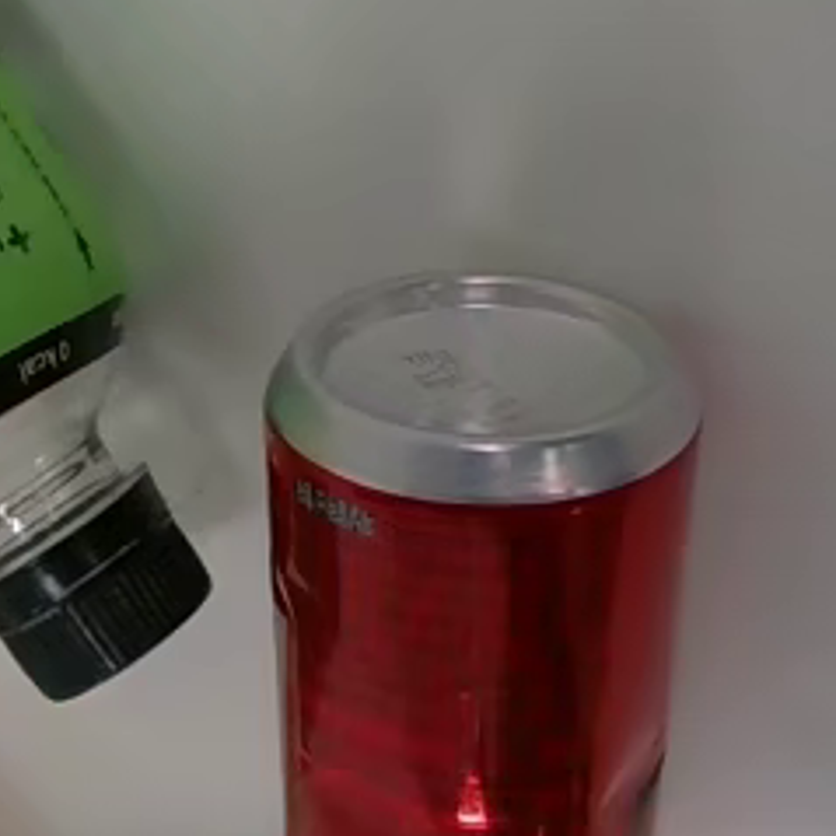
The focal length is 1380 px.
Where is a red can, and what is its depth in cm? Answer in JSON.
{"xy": [484, 690], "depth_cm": 15.3}
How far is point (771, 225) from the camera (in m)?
0.17
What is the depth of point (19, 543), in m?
0.19
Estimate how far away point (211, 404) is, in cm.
22.5
